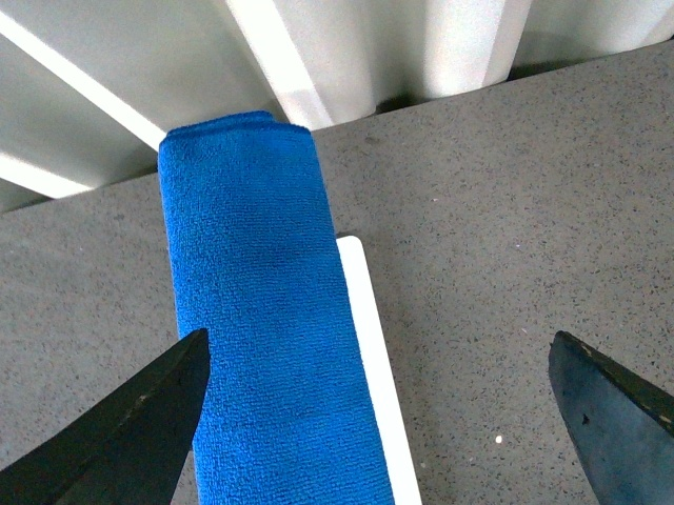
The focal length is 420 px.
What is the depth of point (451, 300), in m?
0.359
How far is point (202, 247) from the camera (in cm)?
24.4
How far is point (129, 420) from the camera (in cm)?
6.9
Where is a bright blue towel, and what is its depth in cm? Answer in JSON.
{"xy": [289, 433], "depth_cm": 22.2}
